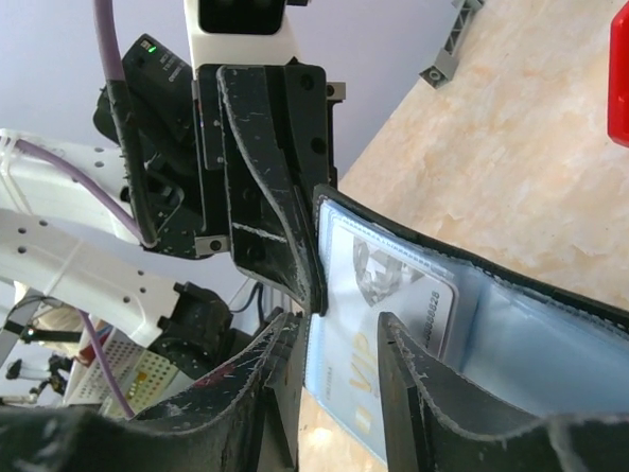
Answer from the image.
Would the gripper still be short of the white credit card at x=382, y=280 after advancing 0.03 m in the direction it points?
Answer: no
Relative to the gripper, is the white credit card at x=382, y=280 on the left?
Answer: no
